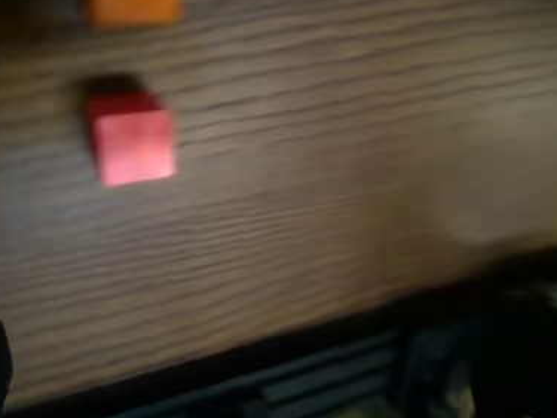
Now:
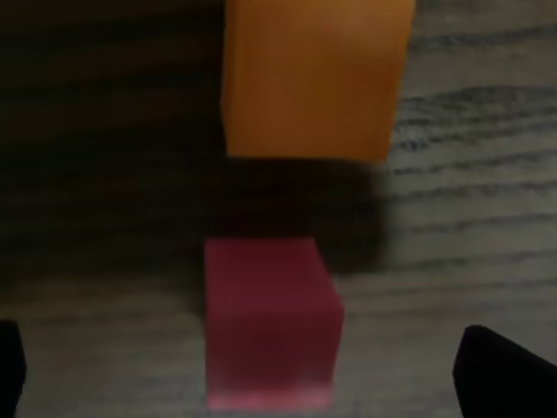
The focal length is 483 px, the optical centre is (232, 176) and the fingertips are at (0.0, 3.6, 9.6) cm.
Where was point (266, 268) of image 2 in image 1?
[127, 101]
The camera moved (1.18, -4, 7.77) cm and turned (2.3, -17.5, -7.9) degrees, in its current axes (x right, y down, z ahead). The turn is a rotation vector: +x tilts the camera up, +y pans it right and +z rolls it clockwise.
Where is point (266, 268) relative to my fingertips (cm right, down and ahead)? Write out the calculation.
In image 1: (127, 101)
Lens distortion: small
Corrected for the turn = (127, 101) rotated by (-2.3, 17.5, 7.9) degrees = (286, 119)
Parallax in y = 119 - 268 = -149 px
Pixels from centre = 119 - 176 = -57 px
Depth = (focal length × move down - pixels from centre × move ahead) / parallax = (483 × (-4) - (-57) × 7.77) / (-149) = (-1932 - (-442.89)) / (-149) = -1489.11 / (-149) = 10.0 cm
Right of the camera = (x - centre x) × depth / focal length = (266 - 232) × 10.0 / 483 = 0.7 cm
Down from the camera = (y - centre y) × depth / focal length = (268 - 176) × 10.0 / 483 = 1.9 cm
Offset = (right, down, depth) - fingertips = (0.7, 1.9, 10.0) - (0.0, 3.6, 9.6) = (0.7, -1.7, 0.4) cm
Between the fingers? maybe
